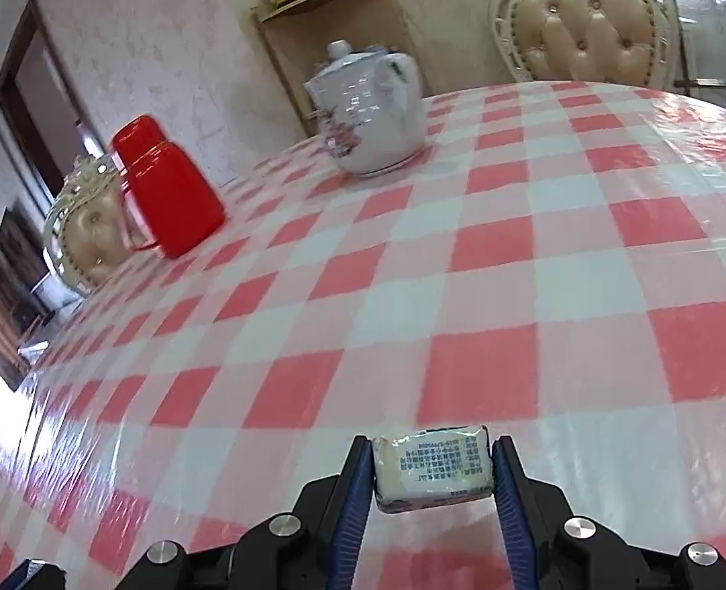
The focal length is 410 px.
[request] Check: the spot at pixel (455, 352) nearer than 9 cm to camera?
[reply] no
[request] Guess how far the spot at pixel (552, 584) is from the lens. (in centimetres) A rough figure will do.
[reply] 5 cm
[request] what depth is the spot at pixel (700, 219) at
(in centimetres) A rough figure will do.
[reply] 19 cm
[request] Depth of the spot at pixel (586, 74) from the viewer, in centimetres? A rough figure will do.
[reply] 87 cm
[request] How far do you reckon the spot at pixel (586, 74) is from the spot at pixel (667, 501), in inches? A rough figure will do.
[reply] 44 in
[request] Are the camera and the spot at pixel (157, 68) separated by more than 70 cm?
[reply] yes
